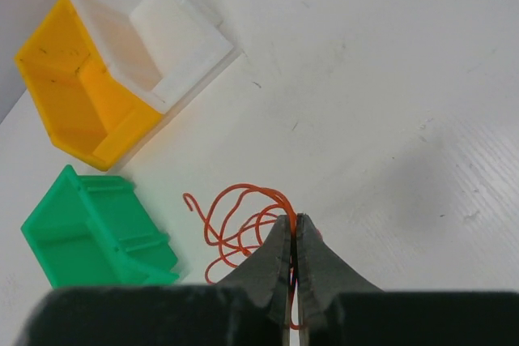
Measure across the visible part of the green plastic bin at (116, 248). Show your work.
Actual size ~ 16.0 cm
Edges: (22, 227), (154, 223)
Size in the image = sqrt((154 - 22)**2 + (227 - 223)**2) = 132 px
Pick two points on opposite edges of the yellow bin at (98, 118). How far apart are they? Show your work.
Actual size ~ 19.0 cm
Edges: (32, 35), (126, 152)
Size in the image = sqrt((126 - 32)**2 + (152 - 35)**2) = 150 px
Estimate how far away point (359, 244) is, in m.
0.36
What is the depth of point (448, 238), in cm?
32.4
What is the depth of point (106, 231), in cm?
38.3
